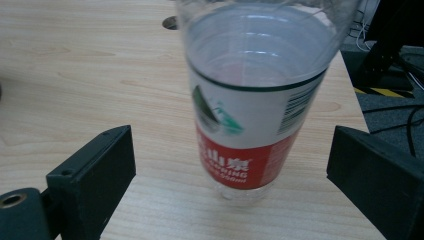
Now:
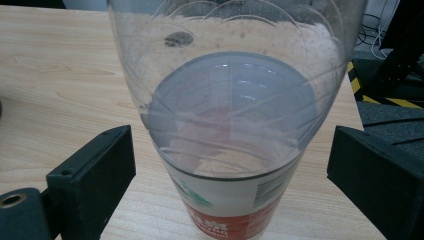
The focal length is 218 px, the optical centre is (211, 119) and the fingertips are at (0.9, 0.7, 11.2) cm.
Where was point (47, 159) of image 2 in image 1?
[55, 133]
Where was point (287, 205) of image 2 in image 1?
[291, 165]
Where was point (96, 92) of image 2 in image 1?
[98, 71]
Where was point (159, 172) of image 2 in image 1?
[168, 141]
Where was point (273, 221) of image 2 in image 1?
[279, 178]
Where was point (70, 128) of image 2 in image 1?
[75, 105]
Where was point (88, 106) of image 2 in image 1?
[91, 84]
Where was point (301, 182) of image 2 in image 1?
[303, 145]
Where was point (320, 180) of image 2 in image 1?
[320, 143]
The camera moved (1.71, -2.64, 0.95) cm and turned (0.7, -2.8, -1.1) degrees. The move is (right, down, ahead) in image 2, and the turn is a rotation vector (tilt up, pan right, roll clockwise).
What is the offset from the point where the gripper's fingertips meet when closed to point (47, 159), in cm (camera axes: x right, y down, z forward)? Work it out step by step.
In image 1: (55, 133)
Lens distortion: small
With the camera's turn undone = (55, 133) rotated by (-0.7, 2.8, 1.1) degrees = (70, 132)
Disparity in y = 132 - 159 = -27 px
Pixels from centre = 132 - 119 = 13 px
Depth = (focal length * move down - pixels from centre * move ahead) / disparity = (218 * (-2.64) - 13 * 0.95) / (-27) = (-575.52 - 12.35) / (-27) = -587.87 / (-27) = 21.8 cm
Right of the camera ≈ -16.6 cm
Down from the camera ≈ 4.0 cm
Offset = (right, down, depth) - fingertips = (-16.6, 4.0, 21.8) - (0.9, 0.7, 11.2) = (-17.5, 3.3, 10.6) cm
Between the fingers? no
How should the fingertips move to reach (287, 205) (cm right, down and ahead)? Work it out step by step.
In image 1: (291, 165)
Lens distortion: small
With the camera's turn undone = (291, 165) rotated by (-0.7, 2.8, 1.1) degrees = (303, 170)
Disparity in y = 170 - 205 = -35 px
Pixels from centre = 170 - 119 = 51 px
Depth = (focal length * move down - pixels from centre * move ahead) / disparity = (218 * (-2.64) - 51 * 0.95) / (-35) = (-575.52 - 48.45) / (-35) = -623.97 / (-35) = 17.8 cm
Right of the camera = (x - centre x) * depth / focal length = (287 - 211) * 17.8 / 218 = 6.2 cm
Down from the camera = (y - centre y) * depth / focal length = (205 - 119) * 17.8 / 218 = 7.0 cm
Offset = (right, down, depth) - fingertips = (6.2, 7.0, 17.8) - (0.9, 0.7, 11.2) = (5.3, 6.3, 6.6) cm
Between the fingers? no
